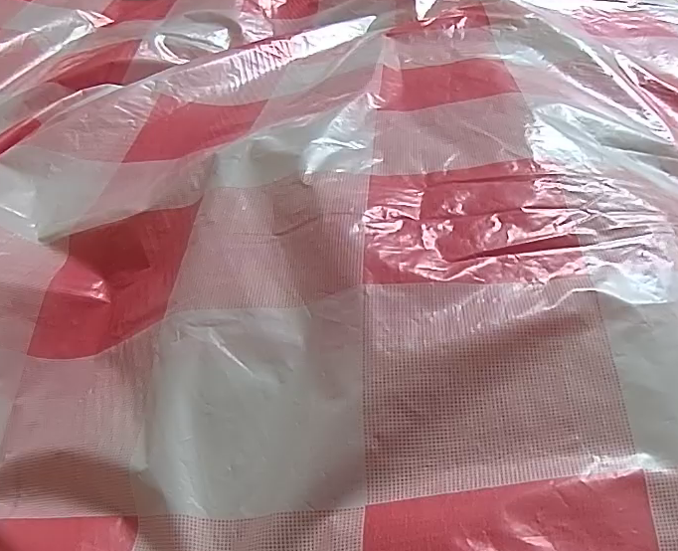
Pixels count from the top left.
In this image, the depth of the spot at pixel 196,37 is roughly 15.0 inches.
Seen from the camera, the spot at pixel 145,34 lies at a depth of 14.9 inches.
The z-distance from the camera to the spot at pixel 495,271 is 5.9 inches.
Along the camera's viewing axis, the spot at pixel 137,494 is 4.9 inches out.
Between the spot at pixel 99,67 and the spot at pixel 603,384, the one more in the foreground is the spot at pixel 603,384.
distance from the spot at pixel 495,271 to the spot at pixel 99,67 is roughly 11.7 inches
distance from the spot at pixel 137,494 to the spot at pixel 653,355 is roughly 4.7 inches
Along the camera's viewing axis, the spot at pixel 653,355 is 4.9 inches out.
